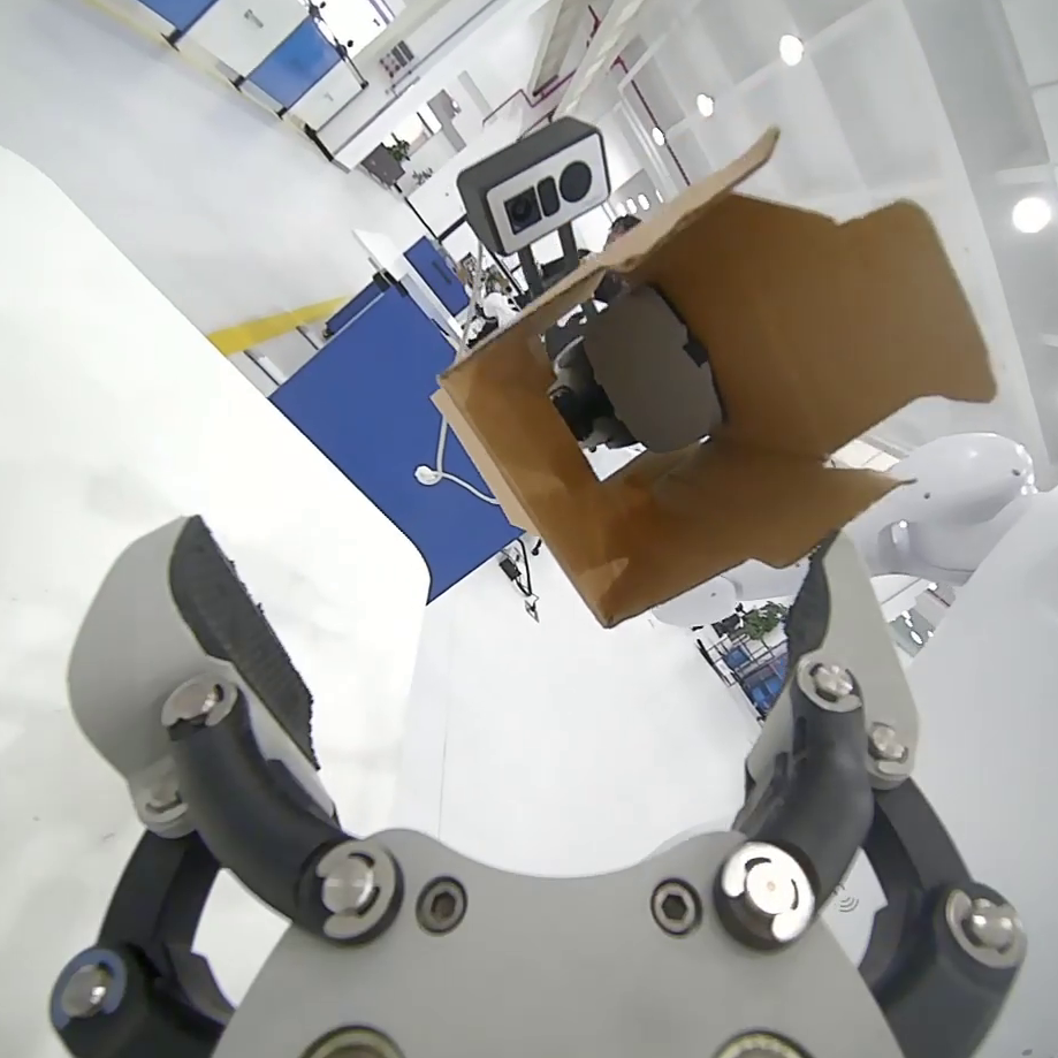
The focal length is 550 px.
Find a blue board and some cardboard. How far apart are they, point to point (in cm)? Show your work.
Blue board: pixel (360, 401), depth ≈ 115.8 cm
Cardboard: pixel (826, 325), depth ≈ 12.2 cm
Difference in the image plane ≈ 52.4 cm
Depth difference = 115.8 − 12.2 = 103.6 cm
Total distance = √(difference in the image plane² + depth difference²) = √(52.4² + 103.6²) = 116.1 cm
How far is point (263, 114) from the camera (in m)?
4.495
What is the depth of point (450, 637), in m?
2.318
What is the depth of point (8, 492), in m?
0.294
